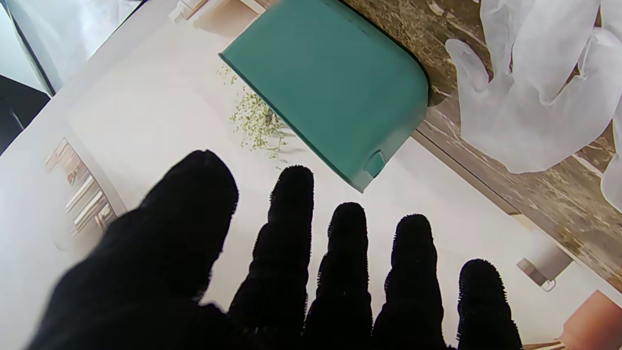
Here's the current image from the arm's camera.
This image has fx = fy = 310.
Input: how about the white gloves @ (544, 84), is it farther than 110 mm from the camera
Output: Yes.
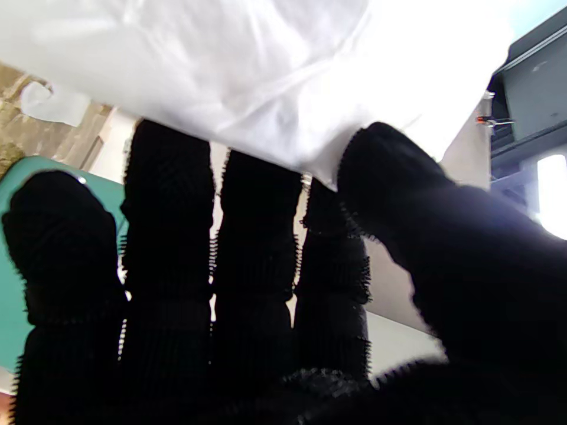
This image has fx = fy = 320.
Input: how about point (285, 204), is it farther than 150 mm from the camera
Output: No.
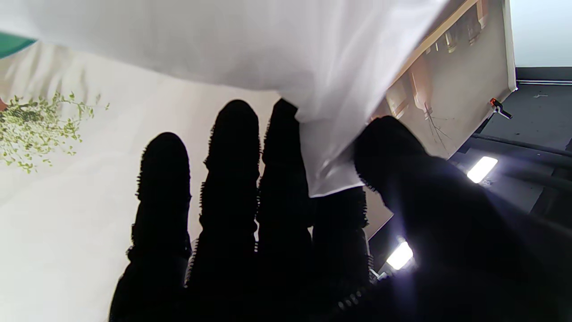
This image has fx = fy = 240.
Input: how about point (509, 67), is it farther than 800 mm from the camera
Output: Yes.
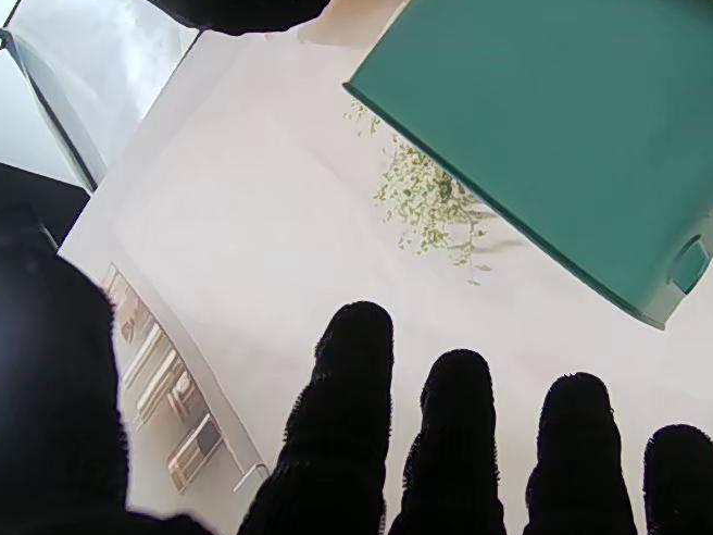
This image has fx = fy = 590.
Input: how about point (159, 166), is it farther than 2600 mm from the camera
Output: No.
